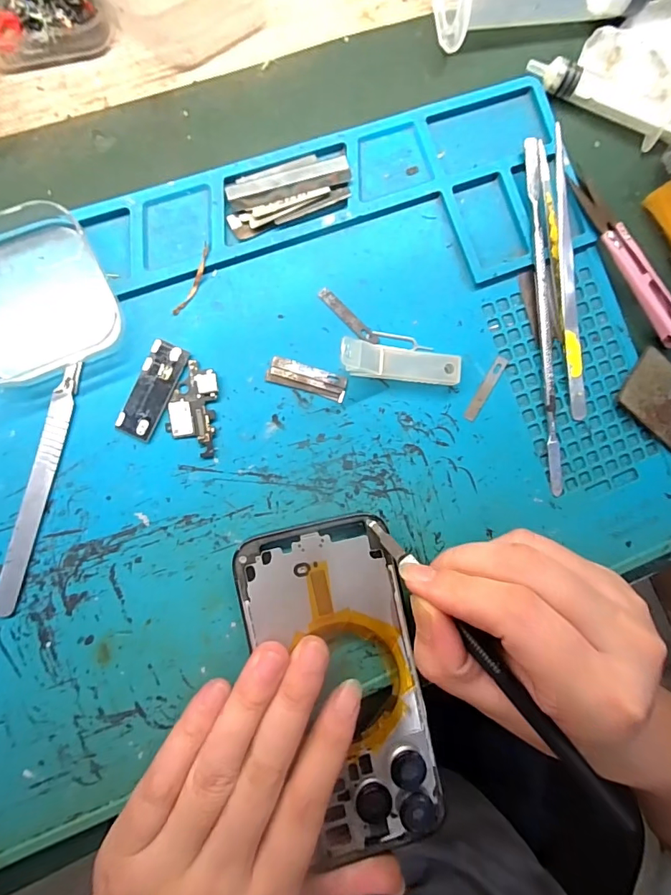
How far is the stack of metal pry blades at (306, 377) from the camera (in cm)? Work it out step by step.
Edge pixels: (268, 367), (345, 391)
True span ≈ 3.7 cm
Apparent span = √((345 − 268)² + (391 − 367)²) = 81 px
Focal length ≈ 450 px
Distance from the camera = focal length × true span / apparent span = 450 × 3.7 / 81 = 20.6 cm
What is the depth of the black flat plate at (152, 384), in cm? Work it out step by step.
Edge pixels: (174, 345), (130, 436)
True span ≈ 4.4 cm
Apparent span = √((174 − 130)² + (436 − 345)²) = 101 px
Distance from the camera = focal length × true span / apparent span = 450 × 4.4 / 101 = 19.6 cm
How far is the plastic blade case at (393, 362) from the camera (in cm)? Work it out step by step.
Edge pixels: (340, 355), (461, 374)
True span ≈ 5.5 cm
Apparent span = √((461 − 340)² + (374 − 355)²) = 122 px
Distance from the camera = focal length × true span / apparent span = 450 × 5.5 / 122 = 20.3 cm
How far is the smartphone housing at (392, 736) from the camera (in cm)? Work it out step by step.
Edge pixels: (306, 525), (379, 854)
True span ≈ 15.0 cm
Apparent span = √((379 − 306)² + (854 − 525)²) = 337 px
Distance from the camera = focal length × true span / apparent span = 450 × 15.0 / 337 = 20.0 cm
